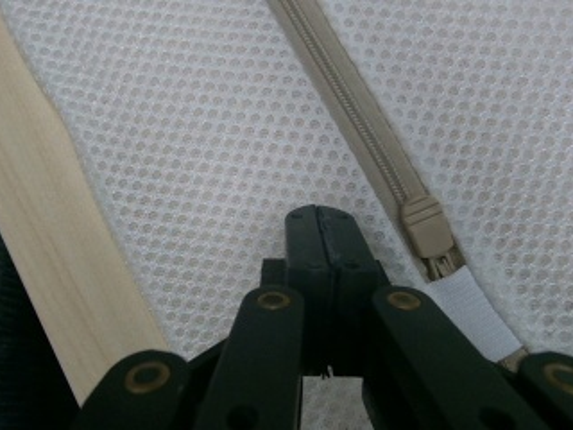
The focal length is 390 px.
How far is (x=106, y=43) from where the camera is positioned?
0.408 feet

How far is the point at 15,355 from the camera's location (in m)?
0.130

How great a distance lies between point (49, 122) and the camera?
125 millimetres

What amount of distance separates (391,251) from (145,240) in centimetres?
7.4

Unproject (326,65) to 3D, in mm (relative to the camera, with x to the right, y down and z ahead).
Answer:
(12, -45, 117)

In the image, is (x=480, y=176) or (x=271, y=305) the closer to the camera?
(x=271, y=305)

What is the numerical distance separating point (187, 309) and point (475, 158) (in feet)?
0.310

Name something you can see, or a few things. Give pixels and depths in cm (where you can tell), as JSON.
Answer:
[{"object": "zipper", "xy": [369, 147], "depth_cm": 11.4}, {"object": "mesh bag", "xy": [199, 135]}]

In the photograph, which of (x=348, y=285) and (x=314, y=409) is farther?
(x=314, y=409)

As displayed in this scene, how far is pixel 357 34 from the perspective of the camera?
117 mm

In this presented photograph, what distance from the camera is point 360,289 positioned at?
2.82 inches

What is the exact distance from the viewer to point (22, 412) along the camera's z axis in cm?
13.0

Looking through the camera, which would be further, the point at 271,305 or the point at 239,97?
the point at 239,97

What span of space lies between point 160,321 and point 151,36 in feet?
0.292

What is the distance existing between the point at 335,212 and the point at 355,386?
5.0 centimetres

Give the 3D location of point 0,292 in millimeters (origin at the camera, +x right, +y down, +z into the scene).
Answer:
(-100, 27, 134)

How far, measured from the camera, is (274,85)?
119 mm

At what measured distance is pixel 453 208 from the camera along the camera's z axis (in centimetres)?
11.1
